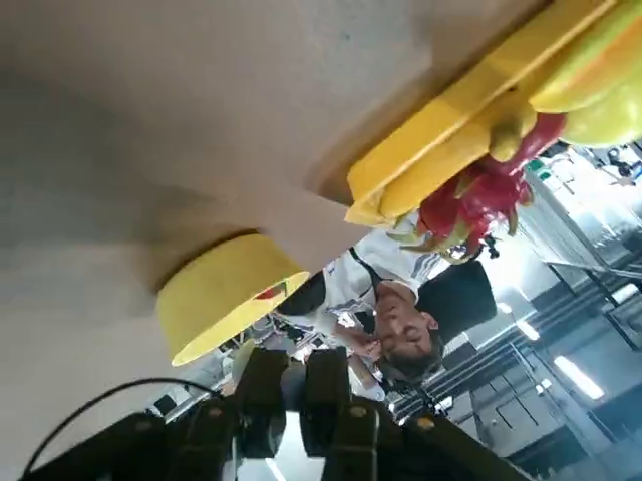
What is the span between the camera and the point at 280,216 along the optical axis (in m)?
0.303

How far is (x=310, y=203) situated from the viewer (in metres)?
0.323

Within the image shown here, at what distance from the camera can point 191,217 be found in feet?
0.689

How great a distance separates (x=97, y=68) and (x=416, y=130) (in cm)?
21.8

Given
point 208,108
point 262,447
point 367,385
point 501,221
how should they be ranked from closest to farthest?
point 262,447 → point 208,108 → point 501,221 → point 367,385

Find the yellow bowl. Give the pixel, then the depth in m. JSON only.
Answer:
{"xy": [222, 302], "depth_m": 0.239}

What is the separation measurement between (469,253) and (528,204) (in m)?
0.084

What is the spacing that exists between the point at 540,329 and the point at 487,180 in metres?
6.534

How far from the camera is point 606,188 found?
5546 millimetres

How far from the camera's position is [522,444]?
5450 millimetres

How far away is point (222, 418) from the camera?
9.7cm

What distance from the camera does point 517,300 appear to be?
607.5 cm

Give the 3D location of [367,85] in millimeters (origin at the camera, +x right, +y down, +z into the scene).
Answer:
(23, -84, 204)

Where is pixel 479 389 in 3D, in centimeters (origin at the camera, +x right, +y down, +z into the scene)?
(244.2, 227.1, 604.4)

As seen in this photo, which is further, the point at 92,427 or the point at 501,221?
the point at 92,427

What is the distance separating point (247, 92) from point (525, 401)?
22.447 feet

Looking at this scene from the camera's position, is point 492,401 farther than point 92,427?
Yes

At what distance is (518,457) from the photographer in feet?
16.141
